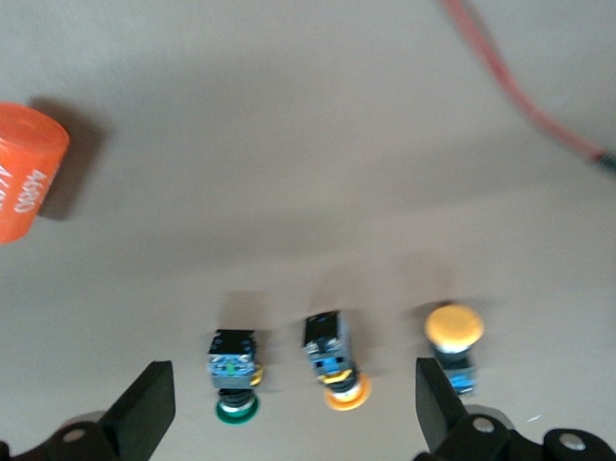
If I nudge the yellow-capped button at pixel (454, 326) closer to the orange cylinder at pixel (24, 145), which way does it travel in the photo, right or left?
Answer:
left
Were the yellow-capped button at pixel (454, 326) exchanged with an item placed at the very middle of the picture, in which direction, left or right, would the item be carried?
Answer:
right
